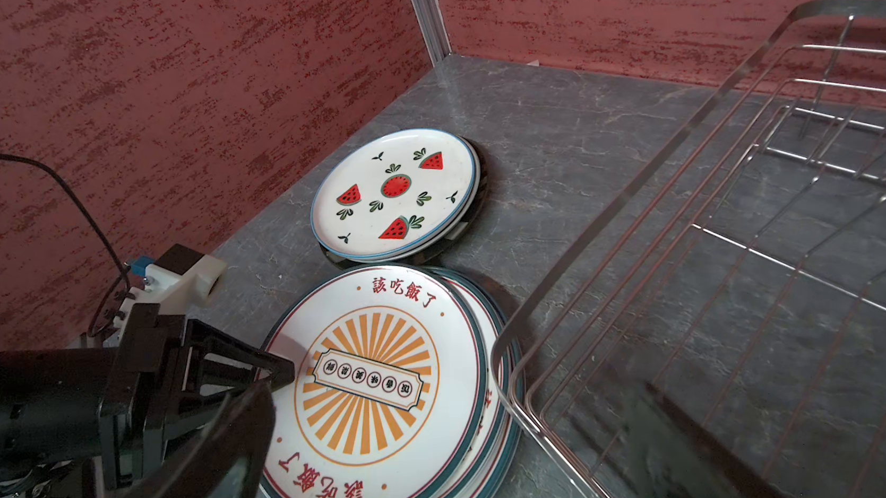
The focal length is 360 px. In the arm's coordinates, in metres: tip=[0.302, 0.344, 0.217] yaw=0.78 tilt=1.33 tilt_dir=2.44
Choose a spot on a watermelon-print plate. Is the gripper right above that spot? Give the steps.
Watermelon-print plate: pixel (394, 195)
Where the gripper would land: below the image
Gap right in the image ≈ -0.114 m
Gap up in the image ≈ 0.297 m
Image right, in the arm's axes = (cos(yaw), sin(yaw)) = (cos(0.78), sin(0.78)) = (0.711, 0.703)
Image up, in the arm's axes = (-sin(yaw), cos(yaw)) = (-0.703, 0.711)
Move = gap right × image right + gap up × image up = -0.114 × (0.711, 0.703) + 0.297 × (-0.703, 0.711) = (-0.290, 0.131) m
Goal = tip + move = (0.302, 0.344) + (-0.290, 0.131) = (0.012, 0.475) m
Distance to move = √((-0.290)² + 0.131²) = 0.318 m
Lined up (within 0.02 m)? 0.318 ≥ 0.02, so no
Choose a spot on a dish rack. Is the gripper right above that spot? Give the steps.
Dish rack: pixel (759, 281)
Where the gripper would land: below the image
Gap right in the image ≈ 0.193 m
Gap up in the image ≈ 0.128 m
Image right, in the arm's axes = (cos(yaw), sin(yaw)) = (cos(0.78), sin(0.78)) = (0.711, 0.703)
Image up, in the arm's axes = (-sin(yaw), cos(yaw)) = (-0.703, 0.711)
Move = gap right × image right + gap up × image up = 0.193 × (0.711, 0.703) + 0.128 × (-0.703, 0.711) = (0.047, 0.227) m
Goal = tip + move = (0.302, 0.344) + (0.047, 0.227) = (0.349, 0.571) m
Distance to move = √(0.047² + 0.227²) = 0.232 m
Lined up (within 0.02 m)? 0.232 ≥ 0.02, so no
